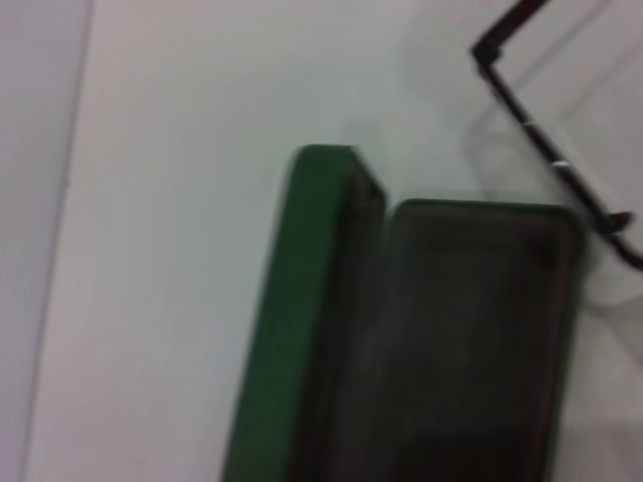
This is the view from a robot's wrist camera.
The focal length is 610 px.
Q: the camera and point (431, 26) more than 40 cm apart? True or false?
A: false
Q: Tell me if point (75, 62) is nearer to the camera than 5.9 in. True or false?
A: false
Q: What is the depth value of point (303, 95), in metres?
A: approx. 0.268 m
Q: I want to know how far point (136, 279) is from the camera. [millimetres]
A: approx. 299 mm
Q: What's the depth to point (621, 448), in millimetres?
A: approx. 180 mm
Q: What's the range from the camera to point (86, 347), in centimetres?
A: approx. 30.9 cm
